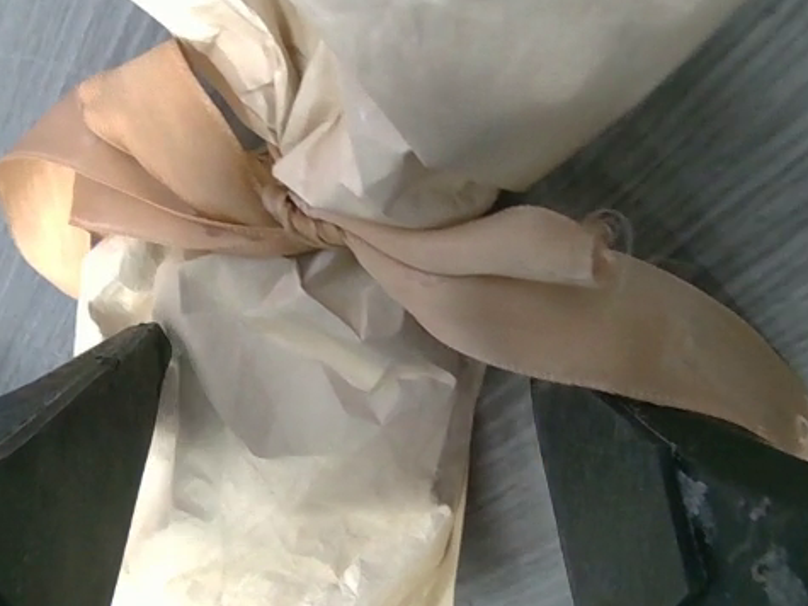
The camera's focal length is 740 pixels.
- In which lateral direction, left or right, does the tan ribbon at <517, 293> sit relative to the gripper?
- The tan ribbon at <517, 293>? right.
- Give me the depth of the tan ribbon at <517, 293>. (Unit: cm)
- About 11.7 cm from the camera.
